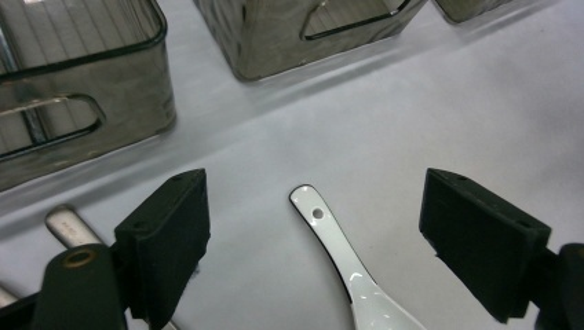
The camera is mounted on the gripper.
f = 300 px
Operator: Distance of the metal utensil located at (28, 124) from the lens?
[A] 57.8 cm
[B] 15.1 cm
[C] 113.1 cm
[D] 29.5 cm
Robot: B
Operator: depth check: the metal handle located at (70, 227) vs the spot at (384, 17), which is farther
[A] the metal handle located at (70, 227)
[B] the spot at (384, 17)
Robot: B
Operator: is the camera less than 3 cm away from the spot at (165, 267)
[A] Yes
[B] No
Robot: B
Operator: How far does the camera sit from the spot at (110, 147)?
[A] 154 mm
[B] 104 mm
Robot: A
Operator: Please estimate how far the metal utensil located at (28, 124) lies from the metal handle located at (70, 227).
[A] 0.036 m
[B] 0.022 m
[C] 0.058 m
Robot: C
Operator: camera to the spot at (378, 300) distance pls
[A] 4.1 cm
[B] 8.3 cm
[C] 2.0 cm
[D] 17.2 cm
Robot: D
